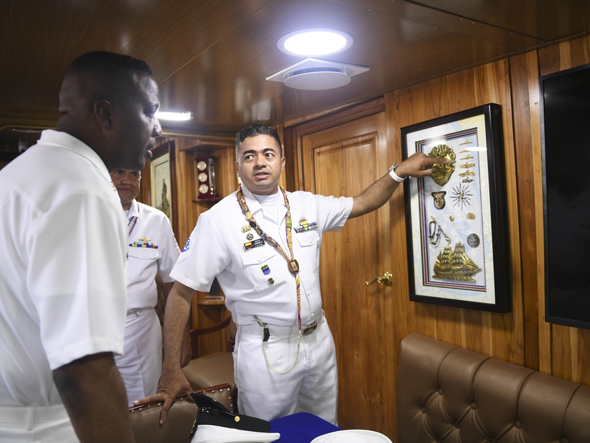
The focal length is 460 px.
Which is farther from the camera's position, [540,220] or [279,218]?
[279,218]

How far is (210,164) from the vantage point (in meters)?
3.86

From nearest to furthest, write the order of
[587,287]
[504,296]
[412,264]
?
[587,287] < [504,296] < [412,264]

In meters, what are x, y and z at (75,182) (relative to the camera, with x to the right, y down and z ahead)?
(-0.44, -0.08, 0.93)

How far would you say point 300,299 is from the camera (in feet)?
7.10

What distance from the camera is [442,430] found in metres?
1.99

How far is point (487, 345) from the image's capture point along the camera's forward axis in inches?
80.8

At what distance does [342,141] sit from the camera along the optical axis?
2.90 m

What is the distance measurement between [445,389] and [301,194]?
118cm

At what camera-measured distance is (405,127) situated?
7.54 ft

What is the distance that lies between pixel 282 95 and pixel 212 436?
173 centimetres

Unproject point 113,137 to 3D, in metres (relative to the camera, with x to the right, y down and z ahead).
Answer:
(-0.43, -0.20, 1.10)

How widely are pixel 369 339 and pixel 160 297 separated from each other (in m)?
1.42

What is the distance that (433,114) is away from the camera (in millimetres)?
2226

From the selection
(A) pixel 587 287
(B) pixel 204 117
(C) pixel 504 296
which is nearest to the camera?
(A) pixel 587 287

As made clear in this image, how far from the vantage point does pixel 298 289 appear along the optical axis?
2168 mm

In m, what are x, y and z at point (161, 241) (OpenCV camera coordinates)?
(-0.79, 0.12, 2.73)

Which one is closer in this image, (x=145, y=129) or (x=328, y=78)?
(x=145, y=129)

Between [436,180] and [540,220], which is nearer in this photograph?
[540,220]

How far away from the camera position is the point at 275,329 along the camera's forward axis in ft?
7.10

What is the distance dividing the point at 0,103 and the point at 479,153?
8.17 feet

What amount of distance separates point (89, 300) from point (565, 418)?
1573 mm

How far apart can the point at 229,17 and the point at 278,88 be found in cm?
89
